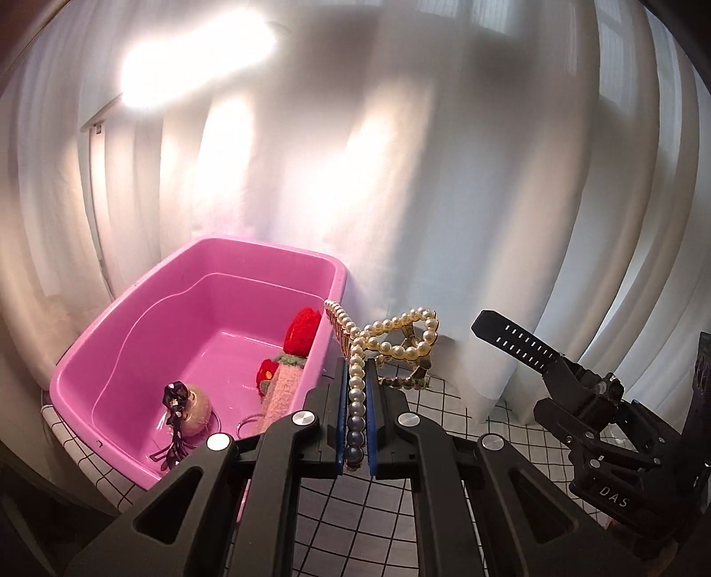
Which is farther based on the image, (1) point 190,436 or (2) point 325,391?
(1) point 190,436

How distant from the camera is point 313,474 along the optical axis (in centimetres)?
6.6

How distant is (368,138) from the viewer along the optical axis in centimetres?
27.8

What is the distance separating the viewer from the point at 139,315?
26.3 centimetres

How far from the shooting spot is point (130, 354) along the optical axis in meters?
0.25

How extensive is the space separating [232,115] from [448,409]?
579mm

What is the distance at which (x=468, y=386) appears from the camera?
41.8cm

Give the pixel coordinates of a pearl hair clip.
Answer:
[387, 346]

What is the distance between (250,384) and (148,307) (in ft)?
0.66

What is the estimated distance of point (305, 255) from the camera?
1.297 ft

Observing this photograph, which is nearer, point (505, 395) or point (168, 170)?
point (168, 170)

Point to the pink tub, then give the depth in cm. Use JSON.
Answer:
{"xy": [133, 337], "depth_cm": 25.3}

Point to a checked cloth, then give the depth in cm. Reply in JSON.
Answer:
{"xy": [356, 524], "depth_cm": 25.4}

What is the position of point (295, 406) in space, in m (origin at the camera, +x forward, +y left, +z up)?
(0.193, 0.046, -0.085)

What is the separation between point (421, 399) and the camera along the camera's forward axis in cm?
44.6

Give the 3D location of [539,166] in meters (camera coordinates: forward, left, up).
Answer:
(0.241, -0.217, 0.154)

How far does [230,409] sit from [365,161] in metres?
0.39

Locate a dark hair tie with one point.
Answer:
[177, 400]

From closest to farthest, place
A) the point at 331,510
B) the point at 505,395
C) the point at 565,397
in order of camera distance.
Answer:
the point at 565,397, the point at 331,510, the point at 505,395

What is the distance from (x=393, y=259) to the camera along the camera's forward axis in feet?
1.08

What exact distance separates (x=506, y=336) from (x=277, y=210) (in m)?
0.39
